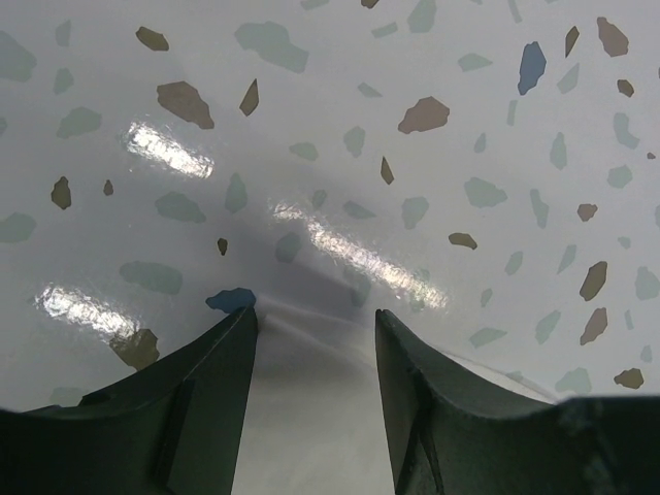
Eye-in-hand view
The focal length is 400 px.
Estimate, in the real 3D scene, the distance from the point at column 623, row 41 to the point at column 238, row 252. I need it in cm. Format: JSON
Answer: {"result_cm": 19}
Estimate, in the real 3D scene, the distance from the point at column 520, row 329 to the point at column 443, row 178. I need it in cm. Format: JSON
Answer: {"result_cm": 8}
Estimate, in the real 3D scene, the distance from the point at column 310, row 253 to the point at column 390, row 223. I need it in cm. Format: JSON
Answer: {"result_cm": 3}
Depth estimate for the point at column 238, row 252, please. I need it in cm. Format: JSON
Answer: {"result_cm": 15}
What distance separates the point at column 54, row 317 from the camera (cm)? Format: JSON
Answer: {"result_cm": 14}
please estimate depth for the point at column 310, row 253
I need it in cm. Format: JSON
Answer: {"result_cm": 15}
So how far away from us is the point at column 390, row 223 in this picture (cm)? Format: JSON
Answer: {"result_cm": 16}
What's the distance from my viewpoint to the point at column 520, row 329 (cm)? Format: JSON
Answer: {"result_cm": 18}
